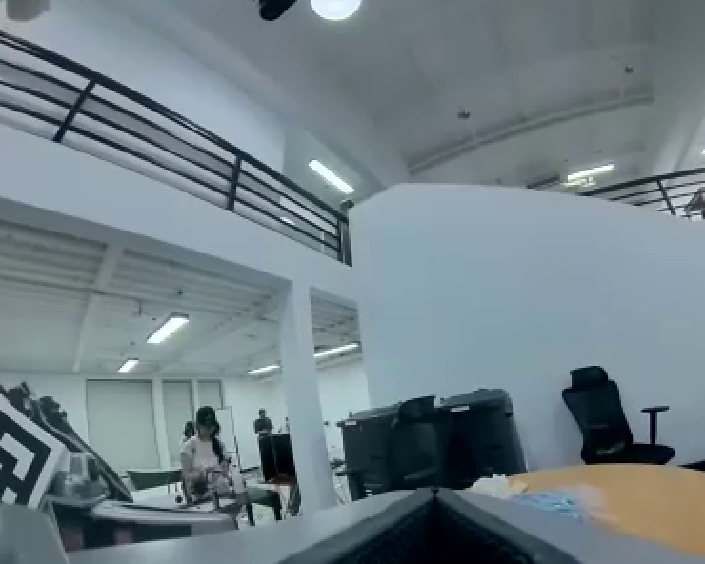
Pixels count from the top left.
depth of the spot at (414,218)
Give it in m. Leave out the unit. 3.18
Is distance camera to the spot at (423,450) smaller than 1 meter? nope
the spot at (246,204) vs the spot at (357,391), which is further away spot at (357,391)
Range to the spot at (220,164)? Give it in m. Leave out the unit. 2.81
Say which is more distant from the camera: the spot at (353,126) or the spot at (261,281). spot at (353,126)
